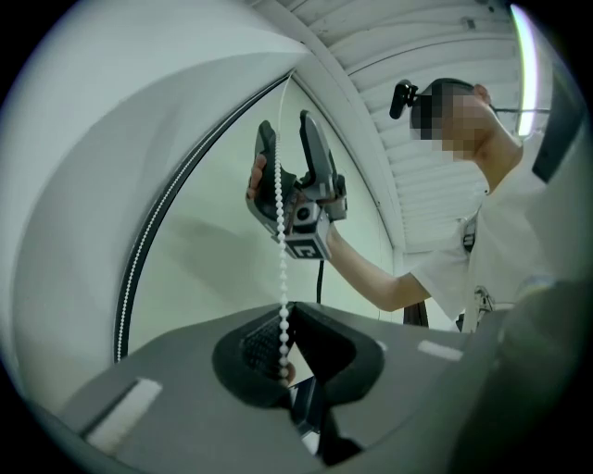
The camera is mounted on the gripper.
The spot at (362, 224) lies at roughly 101.6 centimeters from the camera.
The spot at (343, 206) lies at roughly 18.5 centimeters from the camera.
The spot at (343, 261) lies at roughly 25.5 centimeters from the camera.
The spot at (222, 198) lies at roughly 26.1 centimeters from the camera.
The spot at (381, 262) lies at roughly 145.2 centimeters from the camera.
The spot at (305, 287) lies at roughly 39.7 centimeters from the camera.
